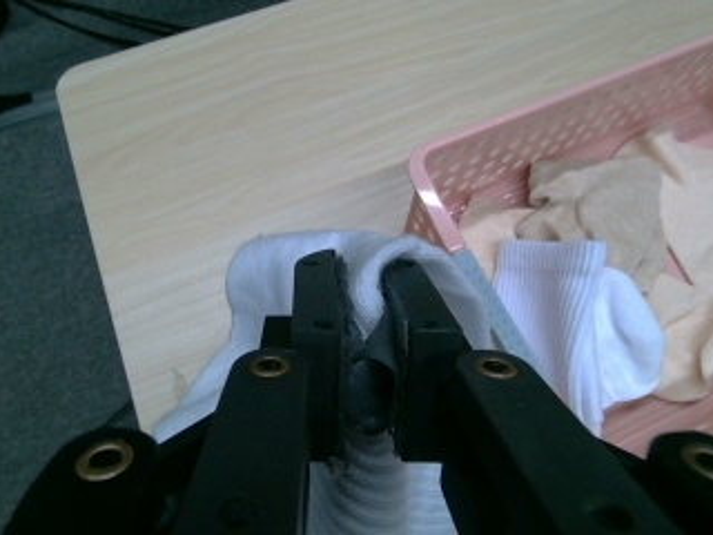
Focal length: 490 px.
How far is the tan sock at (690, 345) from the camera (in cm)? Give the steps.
Actual size ~ 7.3 cm
Endpoints: (685, 284), (695, 397)
Size in the image = sqrt((695 - 685)**2 + (397 - 284)**2) = 113 px
Depth = focal length * actual size / size in the image = 490 * 7.3 / 113 = 31.7 cm
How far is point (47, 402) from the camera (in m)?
0.939
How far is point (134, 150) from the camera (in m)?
0.381
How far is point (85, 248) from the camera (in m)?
1.062
